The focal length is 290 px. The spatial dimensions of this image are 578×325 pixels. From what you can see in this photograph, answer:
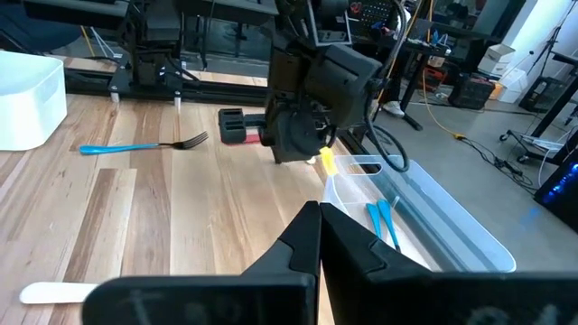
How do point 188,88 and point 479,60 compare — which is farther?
point 479,60

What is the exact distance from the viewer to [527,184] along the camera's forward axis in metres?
2.636

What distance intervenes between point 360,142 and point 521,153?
3.554 meters

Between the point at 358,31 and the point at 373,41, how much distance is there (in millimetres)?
191

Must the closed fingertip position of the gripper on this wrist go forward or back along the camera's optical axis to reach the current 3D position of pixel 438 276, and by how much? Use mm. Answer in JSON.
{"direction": "back", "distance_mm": 74}

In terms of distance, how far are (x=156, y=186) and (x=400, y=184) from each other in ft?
1.128

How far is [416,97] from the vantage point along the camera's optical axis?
13.259 feet

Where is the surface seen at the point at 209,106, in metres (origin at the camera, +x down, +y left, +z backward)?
(-0.116, 0.175, -0.600)

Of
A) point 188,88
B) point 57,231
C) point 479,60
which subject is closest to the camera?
point 57,231

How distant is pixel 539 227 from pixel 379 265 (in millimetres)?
2790

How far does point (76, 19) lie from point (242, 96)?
1.815ft

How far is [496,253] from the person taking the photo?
0.307m

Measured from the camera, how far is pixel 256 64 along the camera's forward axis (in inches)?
141.71

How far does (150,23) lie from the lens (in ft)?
1.550

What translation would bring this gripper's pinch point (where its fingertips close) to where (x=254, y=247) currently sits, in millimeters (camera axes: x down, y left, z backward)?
(80, 56, -226)

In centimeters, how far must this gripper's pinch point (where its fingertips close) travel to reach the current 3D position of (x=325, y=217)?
2.0

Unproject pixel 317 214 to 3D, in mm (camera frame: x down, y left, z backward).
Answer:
(16, -7, -91)

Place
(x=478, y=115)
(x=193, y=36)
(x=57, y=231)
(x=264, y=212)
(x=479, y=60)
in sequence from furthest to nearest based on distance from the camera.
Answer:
1. (x=479, y=60)
2. (x=478, y=115)
3. (x=193, y=36)
4. (x=264, y=212)
5. (x=57, y=231)

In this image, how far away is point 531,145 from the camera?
310.9 cm

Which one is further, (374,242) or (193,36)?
(193,36)

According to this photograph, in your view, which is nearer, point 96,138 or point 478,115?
point 96,138

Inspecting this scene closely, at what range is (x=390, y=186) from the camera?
0.450 m

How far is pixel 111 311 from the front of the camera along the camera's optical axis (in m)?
0.035

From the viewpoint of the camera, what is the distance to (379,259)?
0.064m

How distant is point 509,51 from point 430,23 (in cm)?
275.5

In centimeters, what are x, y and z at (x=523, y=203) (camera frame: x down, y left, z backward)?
(33.7, -187.0, -236.2)

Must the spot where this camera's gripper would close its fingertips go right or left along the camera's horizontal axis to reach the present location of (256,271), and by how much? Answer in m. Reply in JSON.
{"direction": "left", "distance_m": 0.018}
